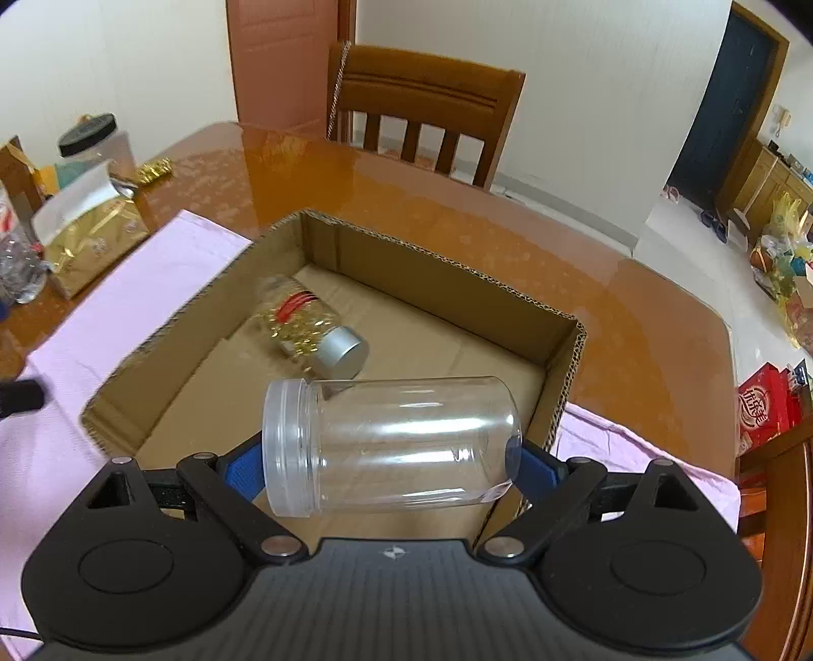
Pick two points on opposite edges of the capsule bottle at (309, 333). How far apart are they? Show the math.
Real size ≈ 4.8 cm
Edges: (288, 357), (332, 308)
Size in the image = √((332 − 288)² + (357 − 308)²) = 66 px
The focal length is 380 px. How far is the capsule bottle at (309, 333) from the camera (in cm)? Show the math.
Distance = focal length × real size / size in the image = 380 × 4.8 / 66 = 27.6 cm
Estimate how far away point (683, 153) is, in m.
2.319
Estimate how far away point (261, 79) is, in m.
1.299
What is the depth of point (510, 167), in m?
1.816
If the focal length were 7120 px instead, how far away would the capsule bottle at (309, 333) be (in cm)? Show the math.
Distance = focal length × real size / size in the image = 7120 × 4.8 / 66 = 517.8 cm
